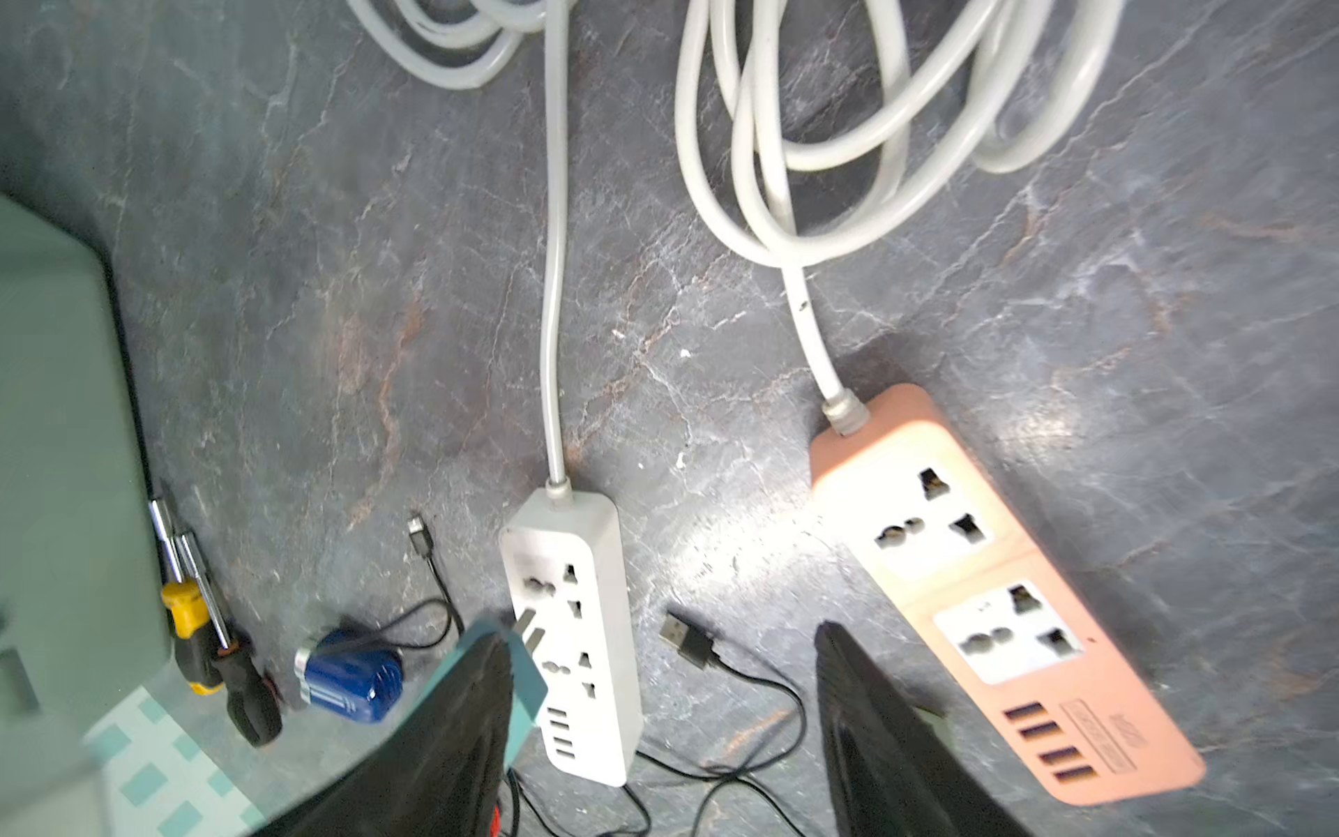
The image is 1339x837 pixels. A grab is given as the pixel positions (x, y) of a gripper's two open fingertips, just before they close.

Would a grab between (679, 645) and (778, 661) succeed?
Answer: No

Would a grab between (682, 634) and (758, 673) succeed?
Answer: No

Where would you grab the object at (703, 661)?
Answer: [[713, 669], [731, 630]]

